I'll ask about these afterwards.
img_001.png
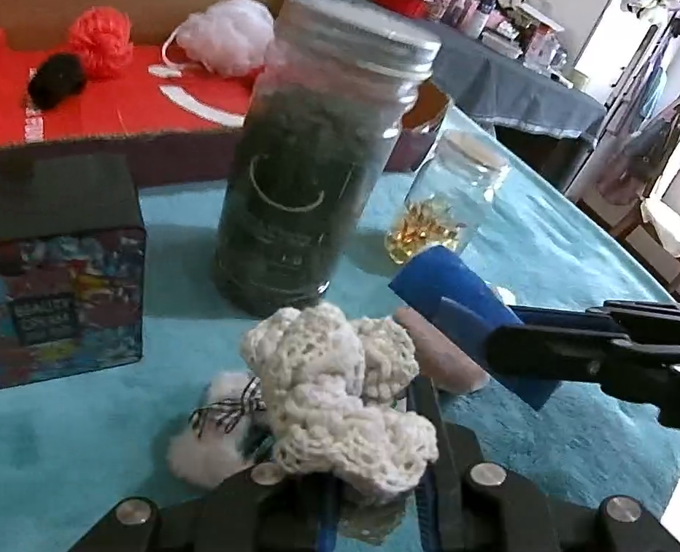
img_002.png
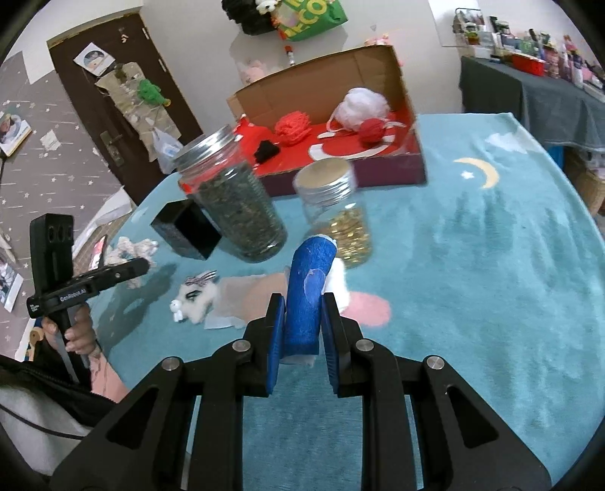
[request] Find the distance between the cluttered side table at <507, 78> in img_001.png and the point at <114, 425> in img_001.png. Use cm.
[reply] 118.2
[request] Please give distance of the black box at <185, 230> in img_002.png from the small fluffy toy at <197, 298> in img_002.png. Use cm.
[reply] 7.8
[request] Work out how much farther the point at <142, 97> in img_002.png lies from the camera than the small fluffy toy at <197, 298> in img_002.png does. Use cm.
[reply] 83.3
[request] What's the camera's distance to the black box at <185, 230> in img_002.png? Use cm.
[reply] 23.7
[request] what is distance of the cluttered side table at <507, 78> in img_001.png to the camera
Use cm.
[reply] 103.2
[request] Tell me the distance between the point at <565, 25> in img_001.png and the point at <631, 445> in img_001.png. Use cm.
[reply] 194.4
